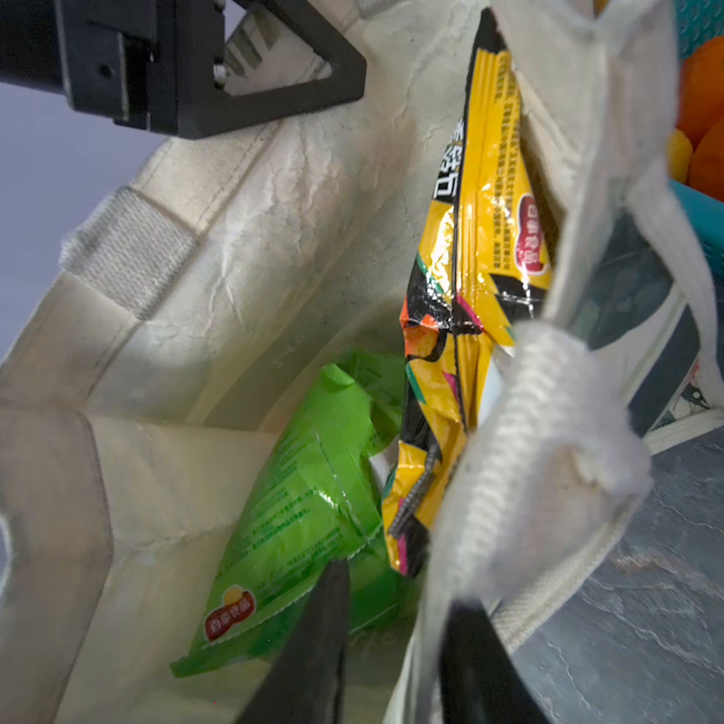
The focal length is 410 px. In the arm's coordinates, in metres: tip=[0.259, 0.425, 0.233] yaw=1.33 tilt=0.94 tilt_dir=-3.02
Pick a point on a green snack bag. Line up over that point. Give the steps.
Green snack bag: at (310, 519)
Spot straight below the gripper: (527, 544)
Gap right in the picture ≈ -0.060 m
Gap up in the picture ≈ 0.013 m
Picture right, in the arm's axes = (cos(yaw), sin(yaw)) = (cos(1.33), sin(1.33)) = (0.238, 0.971)
Picture up, in the arm's axes = (-sin(yaw), cos(yaw)) = (-0.971, 0.238)
Move = gap right × picture right + gap up × picture up = -0.060 × (0.238, 0.971) + 0.013 × (-0.971, 0.238) = (-0.027, -0.055) m
Goal = tip + move = (0.259, 0.425) + (-0.027, -0.055) = (0.232, 0.370) m
Length of the move = √((-0.027)² + (-0.055)²) = 0.061 m
Already lined up (within 0.02 m)? 0.061 ≥ 0.02, so no
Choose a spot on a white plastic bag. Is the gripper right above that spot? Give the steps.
White plastic bag: at (238, 265)
Spot straight below the gripper: (527, 544)
Gap right in the picture ≈ -0.074 m
Gap up in the picture ≈ 0.107 m
Picture right, in the arm's axes = (cos(yaw), sin(yaw)) = (cos(1.33), sin(1.33)) = (0.238, 0.971)
Picture up, in the arm's axes = (-sin(yaw), cos(yaw)) = (-0.971, 0.238)
Move = gap right × picture right + gap up × picture up = -0.074 × (0.238, 0.971) + 0.107 × (-0.971, 0.238) = (-0.122, -0.046) m
Goal = tip + move = (0.259, 0.425) + (-0.122, -0.046) = (0.137, 0.379) m
Length of the move = √((-0.122)² + (-0.046)²) = 0.130 m
Lined up (within 0.02 m)? 0.130 ≥ 0.02, so no
